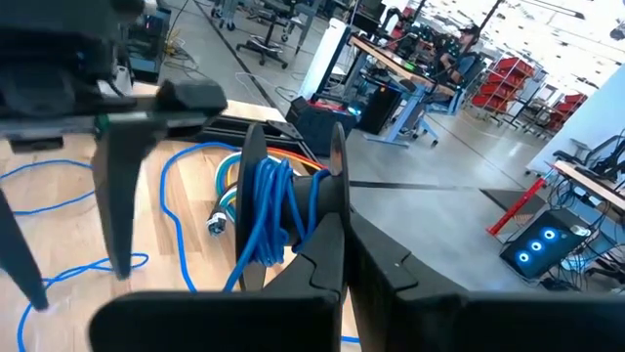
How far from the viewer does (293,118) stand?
7.015ft

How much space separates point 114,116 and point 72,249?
20.2 cm

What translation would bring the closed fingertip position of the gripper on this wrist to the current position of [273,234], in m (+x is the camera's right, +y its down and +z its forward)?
(-0.025, 0.005, 0.010)

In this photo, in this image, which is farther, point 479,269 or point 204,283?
point 479,269

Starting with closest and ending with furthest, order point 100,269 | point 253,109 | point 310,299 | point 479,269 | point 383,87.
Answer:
1. point 310,299
2. point 100,269
3. point 253,109
4. point 479,269
5. point 383,87

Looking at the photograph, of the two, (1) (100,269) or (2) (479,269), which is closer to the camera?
(1) (100,269)

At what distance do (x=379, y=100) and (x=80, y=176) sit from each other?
3089 millimetres

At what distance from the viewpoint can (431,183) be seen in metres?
2.90

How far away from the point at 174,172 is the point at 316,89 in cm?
205.0

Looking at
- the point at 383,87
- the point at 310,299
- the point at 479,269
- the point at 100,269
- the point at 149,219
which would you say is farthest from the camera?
the point at 383,87

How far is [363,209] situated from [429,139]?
93.61 inches

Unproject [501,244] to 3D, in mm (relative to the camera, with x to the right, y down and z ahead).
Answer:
(1500, 575, 2450)

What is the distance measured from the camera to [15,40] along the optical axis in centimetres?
13.2

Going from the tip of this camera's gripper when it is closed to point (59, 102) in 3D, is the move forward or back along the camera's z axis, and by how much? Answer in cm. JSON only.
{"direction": "forward", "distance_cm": 4.1}

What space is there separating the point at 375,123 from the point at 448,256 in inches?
67.18

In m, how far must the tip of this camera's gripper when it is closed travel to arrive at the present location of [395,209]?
2.24

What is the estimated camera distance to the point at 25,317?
0.23 m

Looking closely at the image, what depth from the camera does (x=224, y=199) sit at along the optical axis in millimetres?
388

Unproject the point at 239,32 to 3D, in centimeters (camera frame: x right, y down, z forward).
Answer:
(-100.7, -194.7, 435.8)

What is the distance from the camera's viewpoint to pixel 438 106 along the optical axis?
3480 mm

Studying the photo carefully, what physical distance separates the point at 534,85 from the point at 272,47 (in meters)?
4.45

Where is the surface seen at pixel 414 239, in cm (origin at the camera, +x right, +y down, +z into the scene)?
(67.1, 43.6, 203.4)

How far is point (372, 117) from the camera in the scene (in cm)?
330.8

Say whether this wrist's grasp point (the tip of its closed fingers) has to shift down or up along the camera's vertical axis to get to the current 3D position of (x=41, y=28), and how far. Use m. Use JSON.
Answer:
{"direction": "up", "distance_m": 0.077}

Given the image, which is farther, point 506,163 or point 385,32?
point 506,163

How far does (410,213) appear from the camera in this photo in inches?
90.22

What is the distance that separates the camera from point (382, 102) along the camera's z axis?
10.531 feet
